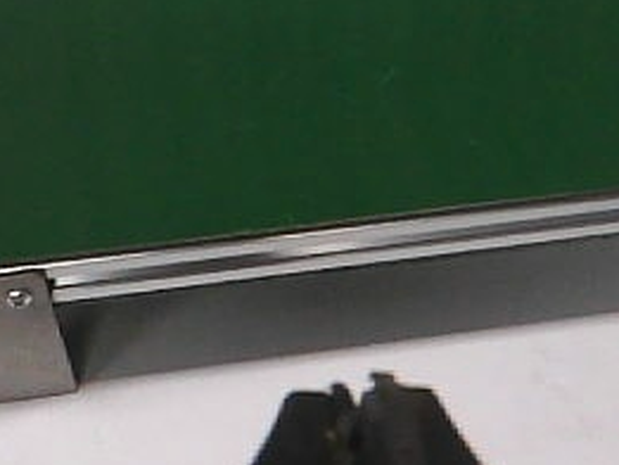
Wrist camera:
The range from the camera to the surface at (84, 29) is 41.3 cm.
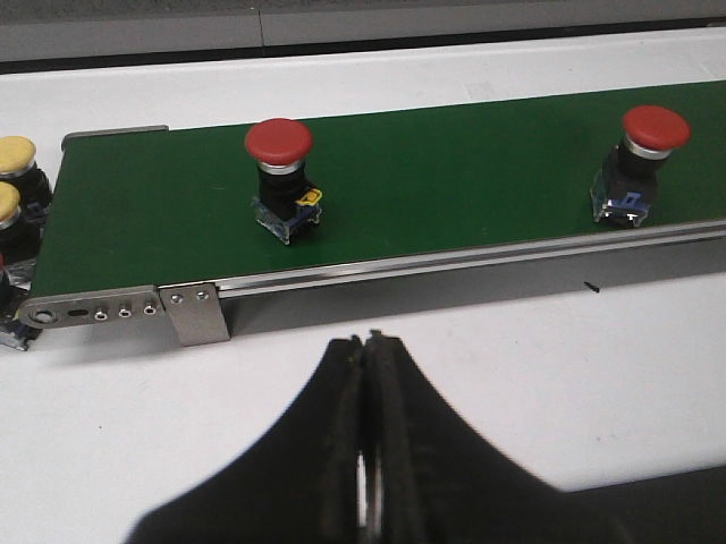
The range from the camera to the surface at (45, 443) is 34.9 cm.
